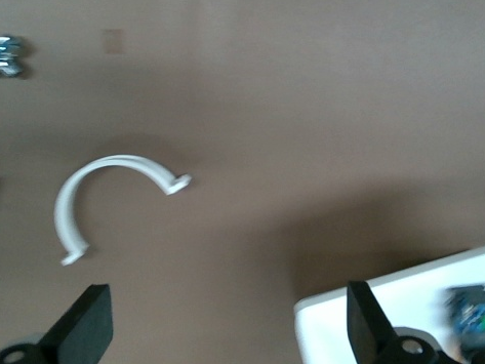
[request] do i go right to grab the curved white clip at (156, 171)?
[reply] No.
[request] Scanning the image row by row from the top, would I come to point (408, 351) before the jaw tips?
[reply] No.
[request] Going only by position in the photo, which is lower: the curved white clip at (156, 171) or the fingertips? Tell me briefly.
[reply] The fingertips are lower in the photo.
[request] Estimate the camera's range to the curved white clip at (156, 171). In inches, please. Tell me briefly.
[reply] From the lens, the curved white clip at (156, 171) is about 20.1 in away.
